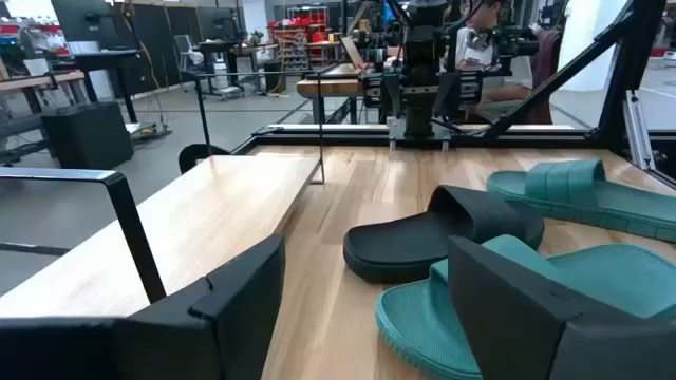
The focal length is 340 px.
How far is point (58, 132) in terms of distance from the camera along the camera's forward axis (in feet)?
9.712

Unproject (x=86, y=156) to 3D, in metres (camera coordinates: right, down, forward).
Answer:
(-2.267, -0.323, 3.022)

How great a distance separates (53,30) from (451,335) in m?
4.706

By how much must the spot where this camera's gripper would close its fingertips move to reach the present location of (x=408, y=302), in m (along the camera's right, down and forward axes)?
(0.052, 0.082, 0.205)

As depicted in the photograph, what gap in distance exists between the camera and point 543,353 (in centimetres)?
6.3

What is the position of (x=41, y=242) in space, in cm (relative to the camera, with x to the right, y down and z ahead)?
(-190.1, 31.4, 215.5)

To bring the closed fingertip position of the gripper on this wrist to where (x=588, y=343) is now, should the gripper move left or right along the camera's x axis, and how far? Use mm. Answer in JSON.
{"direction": "right", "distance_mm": 29}

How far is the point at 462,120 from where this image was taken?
2.463ft

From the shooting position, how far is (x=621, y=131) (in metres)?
0.655

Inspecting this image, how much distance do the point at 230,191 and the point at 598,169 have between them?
501 mm

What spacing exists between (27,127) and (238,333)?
156.80 inches

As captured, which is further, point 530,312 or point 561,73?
point 561,73

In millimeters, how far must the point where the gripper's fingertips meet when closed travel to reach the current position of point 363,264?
258

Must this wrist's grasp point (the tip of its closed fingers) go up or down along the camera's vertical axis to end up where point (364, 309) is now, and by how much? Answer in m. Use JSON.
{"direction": "down", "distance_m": 0.097}

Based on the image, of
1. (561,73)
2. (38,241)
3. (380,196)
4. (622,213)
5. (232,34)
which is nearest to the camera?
(622,213)

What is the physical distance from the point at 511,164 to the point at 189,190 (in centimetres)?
55.7

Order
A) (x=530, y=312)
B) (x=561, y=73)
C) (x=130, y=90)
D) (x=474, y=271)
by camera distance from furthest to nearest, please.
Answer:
(x=130, y=90) → (x=561, y=73) → (x=474, y=271) → (x=530, y=312)

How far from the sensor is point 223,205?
17.23 inches

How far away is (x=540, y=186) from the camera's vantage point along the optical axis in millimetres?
458

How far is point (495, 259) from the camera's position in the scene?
0.087 metres

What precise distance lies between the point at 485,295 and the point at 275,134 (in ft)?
2.598

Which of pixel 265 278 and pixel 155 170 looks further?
pixel 155 170

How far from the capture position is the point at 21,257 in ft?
6.640

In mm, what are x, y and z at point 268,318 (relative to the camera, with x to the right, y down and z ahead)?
(-18, 32, 88)

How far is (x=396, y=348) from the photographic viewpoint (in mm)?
277

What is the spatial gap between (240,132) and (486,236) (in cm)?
400.8

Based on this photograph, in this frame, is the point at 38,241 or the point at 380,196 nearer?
the point at 380,196
